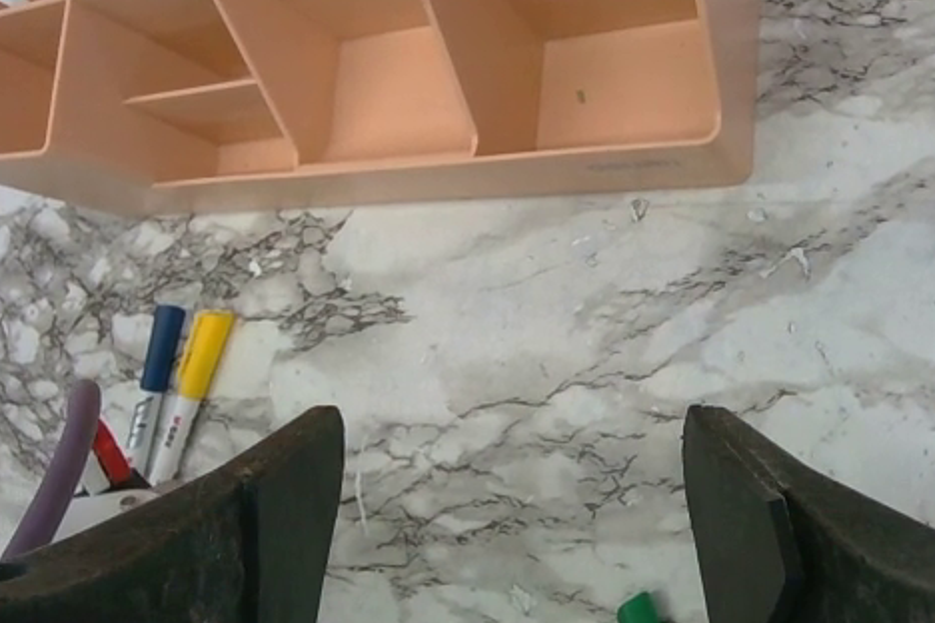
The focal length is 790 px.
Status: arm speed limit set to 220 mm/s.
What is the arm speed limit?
The arm speed limit is 220 mm/s.
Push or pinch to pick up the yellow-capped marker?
Pinch
How far must the jaws travel forward to reach the level of the peach organiser @ 506,174 in millimeters?
134 mm.
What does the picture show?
A gripper's two dark jaws are over a marble-patterned surface with a peach compartment tray, some markers and a purple-handled object.
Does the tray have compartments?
Yes, the tray is divided into compartments.
How far to go forward till I'm level with the blue cap @ 160,348 in millimeters?
146 mm.
